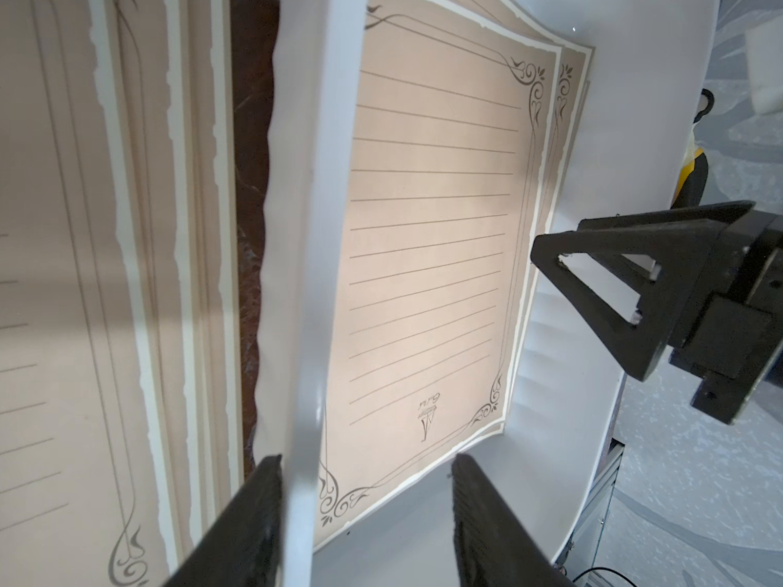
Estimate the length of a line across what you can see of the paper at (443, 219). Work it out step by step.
Actual size ≈ 25.4 cm
Edge pixels: (417, 473), (466, 10)
Apparent size = √((466 − 417)² + (473 − 10)²) = 466 px
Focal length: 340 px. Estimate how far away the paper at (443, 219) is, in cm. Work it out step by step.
Distance from the camera = focal length × actual size / apparent size = 340 × 25.4 / 466 = 18.5 cm
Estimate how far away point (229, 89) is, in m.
0.11
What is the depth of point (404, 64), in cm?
15.2
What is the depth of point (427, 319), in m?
0.20
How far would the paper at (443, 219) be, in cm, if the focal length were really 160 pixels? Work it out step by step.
Distance from the camera = focal length × actual size / apparent size = 160 × 25.4 / 466 = 8.7 cm
